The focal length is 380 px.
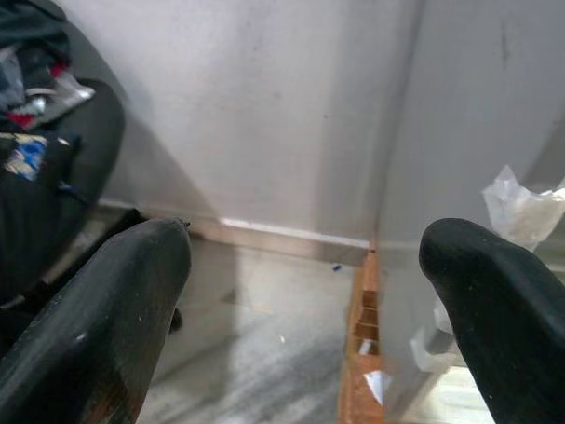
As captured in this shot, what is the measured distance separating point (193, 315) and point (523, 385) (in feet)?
2.915

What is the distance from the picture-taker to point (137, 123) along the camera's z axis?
2.677 ft

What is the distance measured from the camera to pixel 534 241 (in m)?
0.226

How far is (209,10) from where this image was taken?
2.034ft

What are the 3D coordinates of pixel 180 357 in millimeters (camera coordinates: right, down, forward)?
(-225, 319, 828)

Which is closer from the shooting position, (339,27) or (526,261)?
(526,261)

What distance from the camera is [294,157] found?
2.584ft

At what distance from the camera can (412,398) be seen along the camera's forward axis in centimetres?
43.4

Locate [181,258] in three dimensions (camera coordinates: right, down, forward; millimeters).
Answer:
(-26, 12, 98)

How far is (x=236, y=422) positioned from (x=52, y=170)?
565mm

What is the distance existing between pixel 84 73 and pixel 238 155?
0.339 meters

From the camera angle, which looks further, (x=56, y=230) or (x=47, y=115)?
(x=47, y=115)

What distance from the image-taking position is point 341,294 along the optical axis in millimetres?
914

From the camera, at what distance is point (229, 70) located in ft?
2.247

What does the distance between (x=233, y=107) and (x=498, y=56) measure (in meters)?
0.550

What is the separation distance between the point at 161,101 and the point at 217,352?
21.45 inches

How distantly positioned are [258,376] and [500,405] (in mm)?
790

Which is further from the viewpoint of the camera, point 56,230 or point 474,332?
point 56,230

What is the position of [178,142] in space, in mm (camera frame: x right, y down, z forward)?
(-227, -151, 828)

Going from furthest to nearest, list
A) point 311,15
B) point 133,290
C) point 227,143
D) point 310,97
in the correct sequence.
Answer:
1. point 227,143
2. point 310,97
3. point 311,15
4. point 133,290

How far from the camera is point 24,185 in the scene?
1.532ft

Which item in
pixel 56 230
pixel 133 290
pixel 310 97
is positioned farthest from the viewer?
pixel 310 97

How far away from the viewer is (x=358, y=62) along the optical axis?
62.1 centimetres
